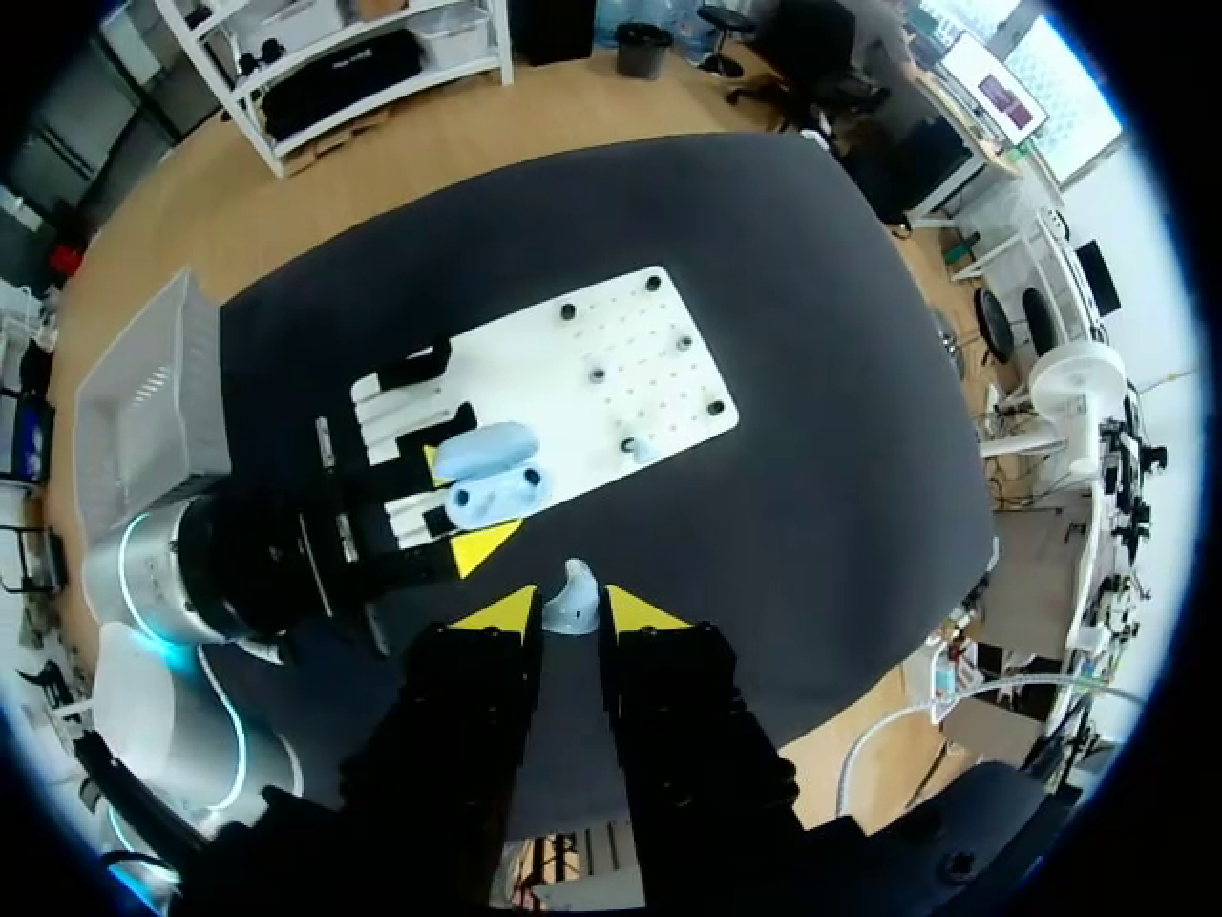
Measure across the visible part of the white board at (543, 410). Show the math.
Actual size ~ 15.8 cm
Edge pixels: (508, 316), (576, 495)
Apparent size = sqrt((576 - 508)**2 + (495 - 316)**2) = 191 px
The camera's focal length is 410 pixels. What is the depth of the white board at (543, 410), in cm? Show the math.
Distance = focal length * actual size / apparent size = 410 * 15.8 / 191 = 33.9 cm
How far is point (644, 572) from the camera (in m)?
0.306
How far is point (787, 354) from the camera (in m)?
0.340
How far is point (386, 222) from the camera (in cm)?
33.7
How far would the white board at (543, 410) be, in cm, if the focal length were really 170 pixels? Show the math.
Distance = focal length * actual size / apparent size = 170 * 15.8 / 191 = 14.1 cm
